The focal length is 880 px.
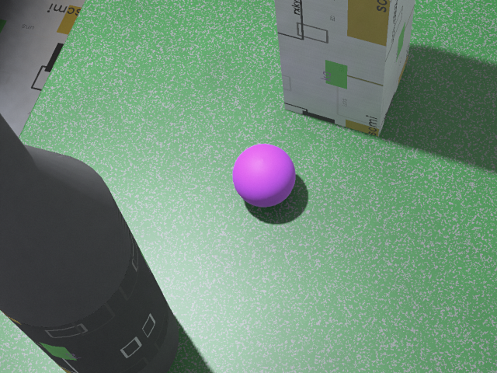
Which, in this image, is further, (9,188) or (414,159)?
(414,159)

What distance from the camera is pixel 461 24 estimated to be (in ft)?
2.172

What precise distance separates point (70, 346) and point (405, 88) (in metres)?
0.319

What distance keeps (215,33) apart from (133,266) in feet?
0.931

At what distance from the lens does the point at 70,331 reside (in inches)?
17.02

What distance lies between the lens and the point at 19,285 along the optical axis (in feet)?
1.262

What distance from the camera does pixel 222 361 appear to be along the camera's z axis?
56.2 cm

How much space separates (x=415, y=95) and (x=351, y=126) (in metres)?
0.055

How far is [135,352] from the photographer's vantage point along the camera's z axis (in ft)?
1.632

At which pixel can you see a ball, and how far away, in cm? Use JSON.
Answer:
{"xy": [263, 175], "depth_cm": 57.4}

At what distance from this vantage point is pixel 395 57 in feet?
1.907

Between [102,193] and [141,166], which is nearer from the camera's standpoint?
[102,193]

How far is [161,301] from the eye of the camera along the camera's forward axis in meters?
0.518

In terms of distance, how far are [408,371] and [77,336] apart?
0.218 m

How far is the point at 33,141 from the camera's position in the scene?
0.649 m

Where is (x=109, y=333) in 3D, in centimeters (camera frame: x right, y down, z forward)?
(-7.2, 7.6, 45.5)

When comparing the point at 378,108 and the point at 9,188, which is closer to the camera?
the point at 9,188

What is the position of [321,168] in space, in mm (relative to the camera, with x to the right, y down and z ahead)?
(52, -13, 618)
